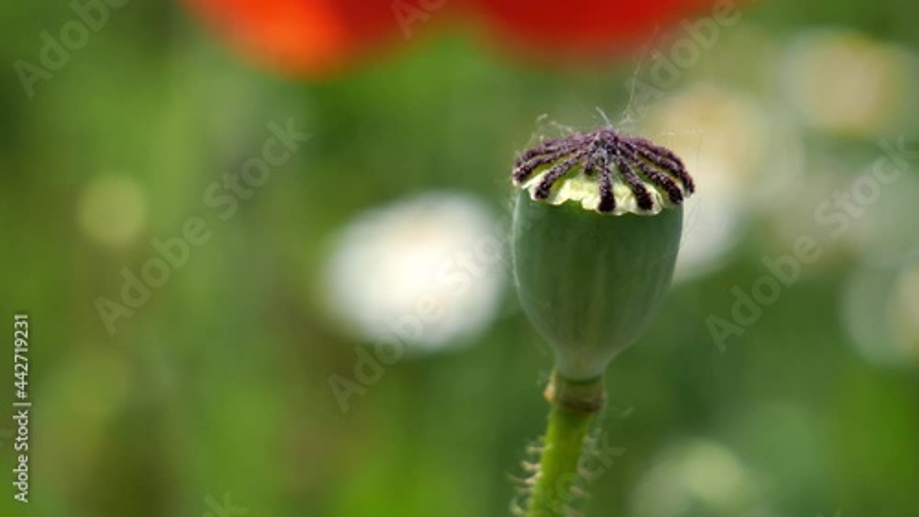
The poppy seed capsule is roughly 11 mm across.
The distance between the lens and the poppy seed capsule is 151 mm.
